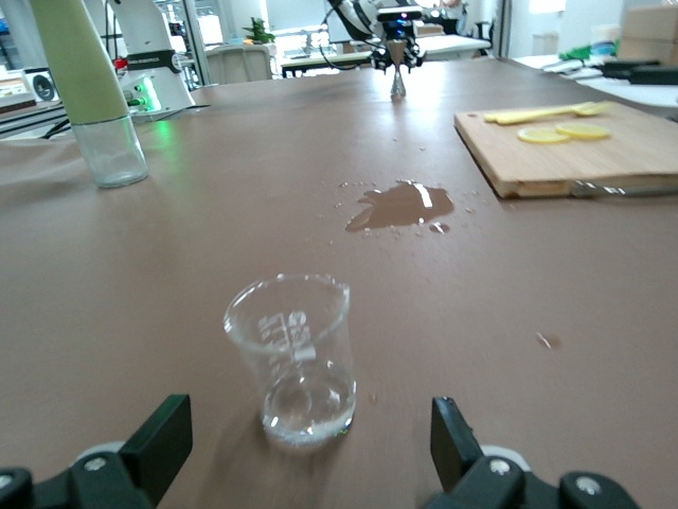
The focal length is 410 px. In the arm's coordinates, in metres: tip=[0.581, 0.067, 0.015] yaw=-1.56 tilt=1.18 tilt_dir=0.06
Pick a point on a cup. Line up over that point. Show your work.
Cup: pixel (293, 360)
Where the gripper would land: (322, 443)
Error right in the picture ≈ -0.017 m
Error up in the picture ≈ 0.051 m
Picture right, in the arm's axes = (cos(yaw), sin(yaw)) = (cos(-1.56), sin(-1.56)) = (0.011, -1.000)
Picture up, in the arm's axes = (-sin(yaw), cos(yaw)) = (1.000, 0.011)
Move = error right · picture right + error up · picture up = -0.017 · (0.011, -1.000) + 0.051 · (1.000, 0.011) = (0.051, 0.018) m
Target = tip + move = (0.581, 0.067) + (0.051, 0.018) = (0.632, 0.085) m
Distance to move = √(0.051² + 0.018²) = 0.054 m
Lined up to begin with (within 0.02 m)? 0.054 ≥ 0.02, so no
